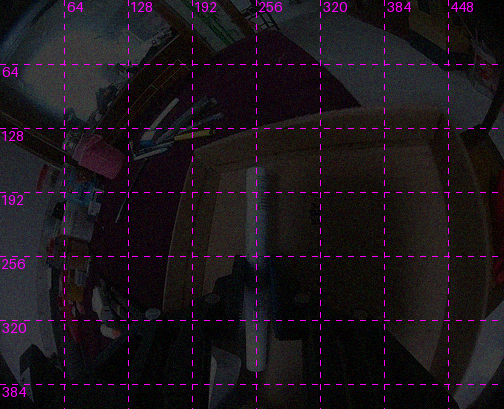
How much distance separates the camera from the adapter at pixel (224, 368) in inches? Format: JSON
{"estimate_in": 4}

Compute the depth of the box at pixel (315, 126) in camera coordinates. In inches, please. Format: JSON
{"estimate_in": 4}

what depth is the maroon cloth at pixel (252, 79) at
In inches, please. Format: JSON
{"estimate_in": 9}

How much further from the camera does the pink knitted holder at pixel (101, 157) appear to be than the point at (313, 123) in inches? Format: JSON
{"estimate_in": 9}

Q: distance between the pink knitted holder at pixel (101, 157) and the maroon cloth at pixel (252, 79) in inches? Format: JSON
{"estimate_in": 15}

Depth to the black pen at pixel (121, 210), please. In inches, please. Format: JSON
{"estimate_in": 12}

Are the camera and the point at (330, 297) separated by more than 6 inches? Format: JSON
{"estimate": false}

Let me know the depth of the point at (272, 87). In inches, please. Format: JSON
{"estimate_in": 8}

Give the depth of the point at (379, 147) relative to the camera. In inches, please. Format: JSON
{"estimate_in": 4}

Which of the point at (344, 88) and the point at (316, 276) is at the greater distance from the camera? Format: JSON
{"estimate": "point at (344, 88)"}

